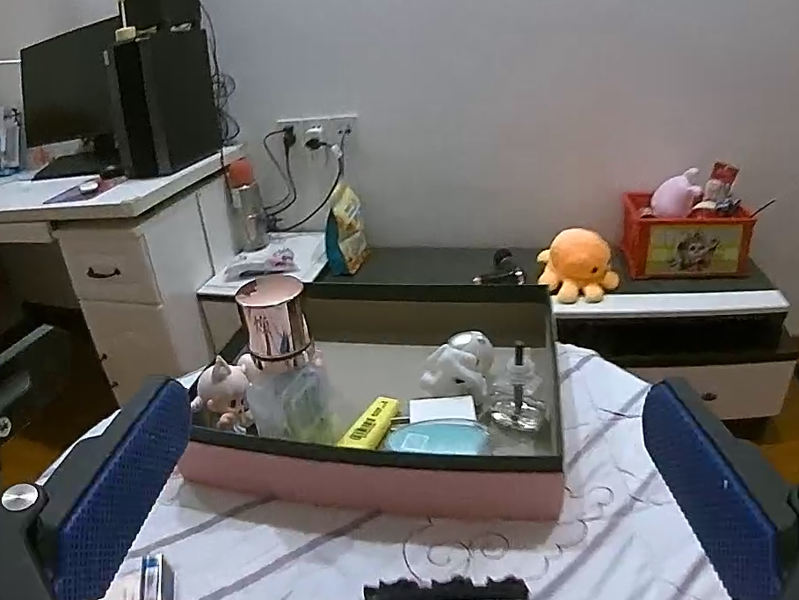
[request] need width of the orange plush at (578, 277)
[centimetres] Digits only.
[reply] 17.3
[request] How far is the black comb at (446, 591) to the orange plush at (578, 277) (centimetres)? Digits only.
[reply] 100.6
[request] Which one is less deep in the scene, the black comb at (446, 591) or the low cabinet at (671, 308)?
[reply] black comb
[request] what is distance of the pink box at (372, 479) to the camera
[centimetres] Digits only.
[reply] 31.7
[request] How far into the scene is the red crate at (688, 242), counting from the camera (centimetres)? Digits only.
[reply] 119.3
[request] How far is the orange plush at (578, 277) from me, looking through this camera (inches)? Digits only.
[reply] 46.8
